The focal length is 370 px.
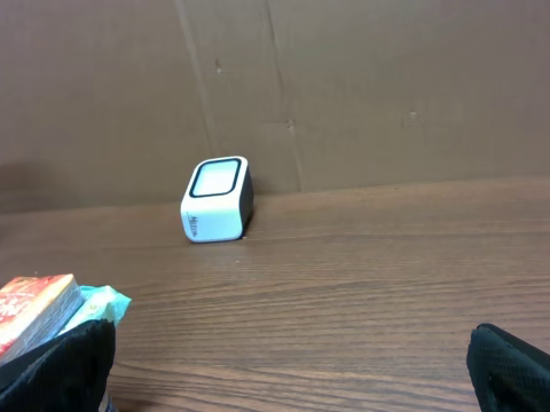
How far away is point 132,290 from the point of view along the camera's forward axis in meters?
0.473

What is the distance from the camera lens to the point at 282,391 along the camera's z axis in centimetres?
29.5

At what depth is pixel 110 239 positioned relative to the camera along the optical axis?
0.625m

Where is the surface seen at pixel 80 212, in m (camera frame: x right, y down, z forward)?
(-0.399, 0.013, 0.782)

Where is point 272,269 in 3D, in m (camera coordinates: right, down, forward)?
(-0.003, 0.077, 0.452)

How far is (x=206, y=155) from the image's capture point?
2.216ft

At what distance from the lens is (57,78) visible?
693mm

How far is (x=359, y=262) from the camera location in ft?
1.404

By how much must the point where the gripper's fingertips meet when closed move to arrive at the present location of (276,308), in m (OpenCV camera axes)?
(-0.002, 0.071, 0.290)

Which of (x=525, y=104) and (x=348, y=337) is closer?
(x=348, y=337)

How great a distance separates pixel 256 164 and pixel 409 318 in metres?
0.399

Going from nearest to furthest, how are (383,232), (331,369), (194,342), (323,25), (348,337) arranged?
(331,369), (348,337), (194,342), (383,232), (323,25)

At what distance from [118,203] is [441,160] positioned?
62.6 cm

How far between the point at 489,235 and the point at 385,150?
216 mm

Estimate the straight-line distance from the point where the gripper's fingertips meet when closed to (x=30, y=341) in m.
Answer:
0.200

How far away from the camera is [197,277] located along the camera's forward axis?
46.7cm

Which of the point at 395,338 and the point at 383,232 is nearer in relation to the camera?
the point at 395,338

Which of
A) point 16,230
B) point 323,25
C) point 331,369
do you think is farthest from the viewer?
point 16,230

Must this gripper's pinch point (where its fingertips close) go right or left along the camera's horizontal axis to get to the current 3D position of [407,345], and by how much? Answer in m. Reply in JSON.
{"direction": "right", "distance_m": 0.108}

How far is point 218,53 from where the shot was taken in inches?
23.13

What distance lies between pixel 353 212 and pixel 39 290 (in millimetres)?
403

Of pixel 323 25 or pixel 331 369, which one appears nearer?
pixel 331 369

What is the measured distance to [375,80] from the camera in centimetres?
54.1

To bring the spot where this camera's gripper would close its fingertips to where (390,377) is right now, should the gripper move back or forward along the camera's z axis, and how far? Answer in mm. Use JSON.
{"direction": "forward", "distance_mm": 190}

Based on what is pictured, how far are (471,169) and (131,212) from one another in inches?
23.82

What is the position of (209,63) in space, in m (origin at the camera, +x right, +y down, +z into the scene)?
(-0.105, -0.229, 0.599)

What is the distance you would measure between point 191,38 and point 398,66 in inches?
12.64
